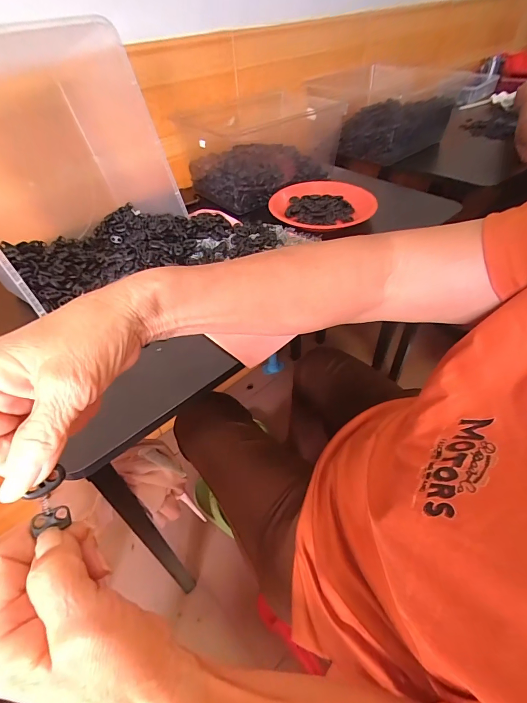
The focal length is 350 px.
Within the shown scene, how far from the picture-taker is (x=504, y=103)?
109.4 cm

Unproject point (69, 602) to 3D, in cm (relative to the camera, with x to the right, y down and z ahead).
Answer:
(-8.3, 10.8, 15.2)

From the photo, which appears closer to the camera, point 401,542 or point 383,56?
point 401,542

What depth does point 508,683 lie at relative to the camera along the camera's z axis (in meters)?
0.145

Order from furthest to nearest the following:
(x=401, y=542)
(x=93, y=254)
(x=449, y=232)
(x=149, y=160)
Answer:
(x=149, y=160)
(x=93, y=254)
(x=449, y=232)
(x=401, y=542)

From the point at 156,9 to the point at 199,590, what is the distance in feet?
4.078

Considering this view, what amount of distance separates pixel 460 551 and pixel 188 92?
86.3cm

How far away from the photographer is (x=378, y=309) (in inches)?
12.80

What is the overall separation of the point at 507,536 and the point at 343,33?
115.9 centimetres

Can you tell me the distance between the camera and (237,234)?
59.2 cm

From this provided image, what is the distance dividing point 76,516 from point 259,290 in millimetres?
464

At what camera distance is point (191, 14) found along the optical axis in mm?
669

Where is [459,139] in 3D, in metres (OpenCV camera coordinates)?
(0.587, -0.635, 1.059)

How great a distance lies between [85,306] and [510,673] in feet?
0.857

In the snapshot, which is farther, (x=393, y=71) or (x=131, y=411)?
(x=393, y=71)

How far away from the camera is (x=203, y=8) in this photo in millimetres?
651

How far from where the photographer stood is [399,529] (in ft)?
0.790

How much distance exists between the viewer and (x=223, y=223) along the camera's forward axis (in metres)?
0.630

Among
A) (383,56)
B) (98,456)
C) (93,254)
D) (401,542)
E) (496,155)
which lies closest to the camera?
(401,542)

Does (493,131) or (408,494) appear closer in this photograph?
(408,494)

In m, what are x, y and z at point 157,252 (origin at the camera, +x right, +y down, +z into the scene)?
(-0.167, -0.155, 0.556)

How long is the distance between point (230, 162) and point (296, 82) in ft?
1.253

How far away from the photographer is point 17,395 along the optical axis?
18.3cm
